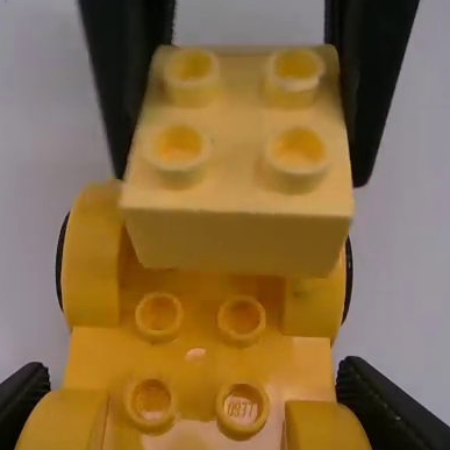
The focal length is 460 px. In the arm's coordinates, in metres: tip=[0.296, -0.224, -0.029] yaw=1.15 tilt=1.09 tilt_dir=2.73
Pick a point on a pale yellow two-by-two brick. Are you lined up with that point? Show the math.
Pale yellow two-by-two brick: at (237, 216)
Spot straight below the gripper: (193, 385)
Offset right in the image ~ 0.007 m
Offset up in the image ~ 0.009 m
Image right, in the arm's axes = (cos(yaw), sin(yaw)) = (cos(1.15), sin(1.15)) = (0.408, 0.913)
Image up, in the arm's axes = (-sin(yaw), cos(yaw)) = (-0.913, 0.408)
Move = offset right * image right + offset up * image up = 0.007 * (0.408, 0.913) + 0.009 * (-0.913, 0.408) = (-0.005, 0.010) m
Goal = tip + move = (0.296, -0.224) + (-0.005, 0.010) = (0.291, -0.214) m
Length of the move = sqrt((-0.005)**2 + 0.010**2) = 0.011 m
Lined up (within 0.02 m)? 0.011 < 0.02, so yes
